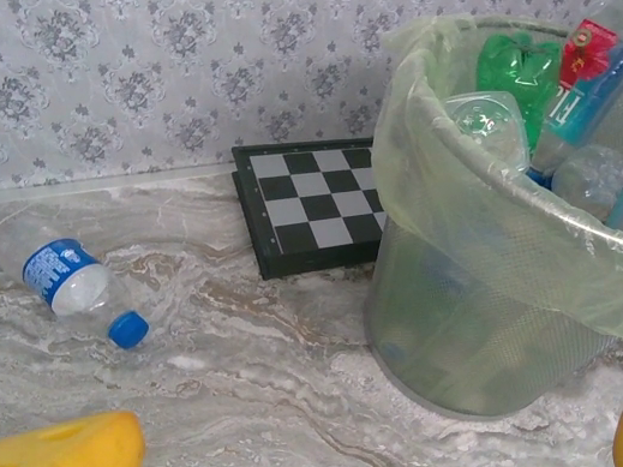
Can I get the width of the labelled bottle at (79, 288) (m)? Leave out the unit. 0.054
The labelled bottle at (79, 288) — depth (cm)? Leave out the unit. 41.0
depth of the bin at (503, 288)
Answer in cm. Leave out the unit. 29.1
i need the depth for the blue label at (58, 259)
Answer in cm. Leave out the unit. 41.4
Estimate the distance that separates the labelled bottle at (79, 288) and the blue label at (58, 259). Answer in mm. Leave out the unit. 34
